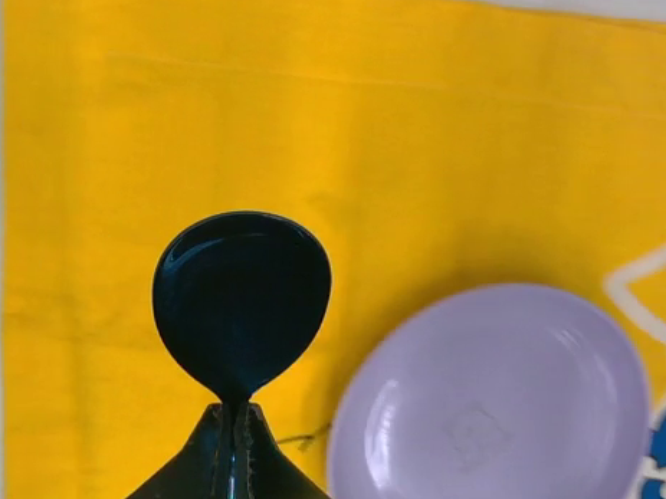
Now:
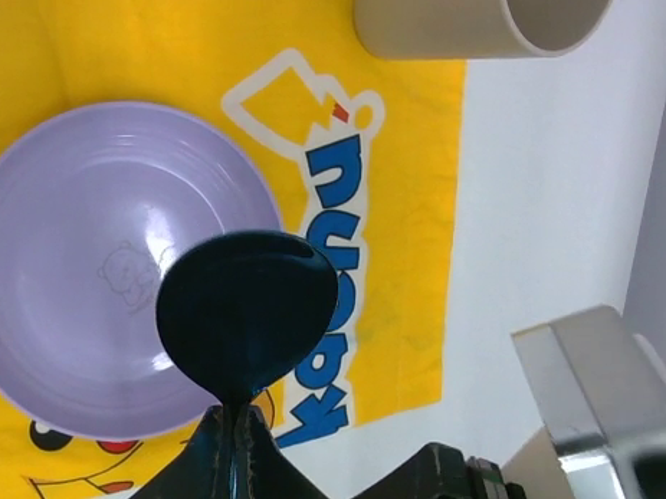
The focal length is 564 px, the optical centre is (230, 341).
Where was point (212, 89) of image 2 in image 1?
[599, 270]
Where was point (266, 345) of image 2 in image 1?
moved
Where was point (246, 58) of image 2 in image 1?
[643, 242]
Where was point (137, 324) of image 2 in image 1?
[468, 482]
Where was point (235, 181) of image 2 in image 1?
[607, 364]
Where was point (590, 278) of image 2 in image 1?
out of view
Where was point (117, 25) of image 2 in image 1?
[525, 207]
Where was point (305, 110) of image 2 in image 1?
out of view
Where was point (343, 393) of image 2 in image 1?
out of view
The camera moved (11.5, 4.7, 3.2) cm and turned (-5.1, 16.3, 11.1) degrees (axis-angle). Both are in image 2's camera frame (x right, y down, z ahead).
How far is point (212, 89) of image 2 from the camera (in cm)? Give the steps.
Match in image 1: (599, 270)
Lens distortion: small
Without the rotation = (599, 270) rotated by (5.1, -16.3, -11.1) degrees = (385, 182)
Shift in x = 385 − 212 = 173 px
Pixels from centre = 385 − 230 = 155 px
Depth = (focal length × move right − pixels from centre × move ahead) ÷ shift = (564 × 11.5 − 155 × 3.2) ÷ 173 = (6486 − 496) ÷ 173 = 5990 ÷ 173 = 34.6 cm
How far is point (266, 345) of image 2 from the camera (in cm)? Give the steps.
Match in image 1: it moved, so can't triangulate
Depth ≈ 13.3 cm
